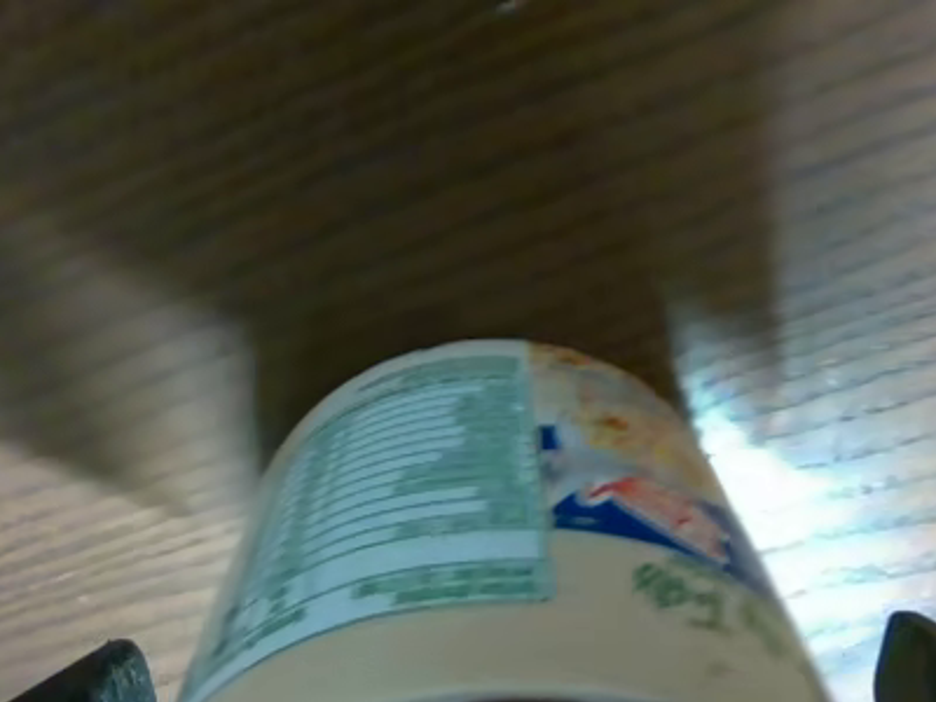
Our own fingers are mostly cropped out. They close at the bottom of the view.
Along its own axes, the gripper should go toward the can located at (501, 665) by 0.001 m to the right and 0.034 m up.
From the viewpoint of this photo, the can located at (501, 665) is 0.052 m away.
